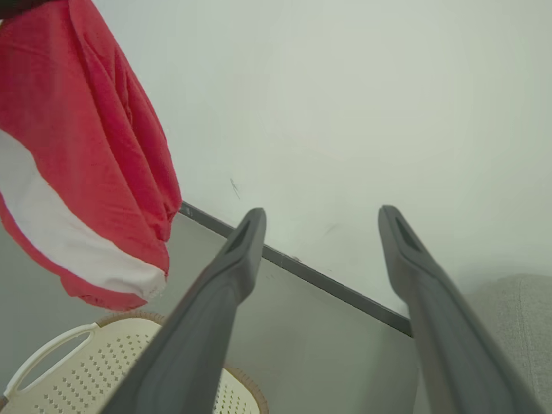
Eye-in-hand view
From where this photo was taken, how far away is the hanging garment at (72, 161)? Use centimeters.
18.7cm.
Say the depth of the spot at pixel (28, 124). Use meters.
0.180m.
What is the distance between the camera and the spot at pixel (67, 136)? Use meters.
0.184m.
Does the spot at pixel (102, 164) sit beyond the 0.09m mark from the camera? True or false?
True.
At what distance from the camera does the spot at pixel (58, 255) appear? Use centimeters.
19.0cm.
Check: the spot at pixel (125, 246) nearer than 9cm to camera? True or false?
False.
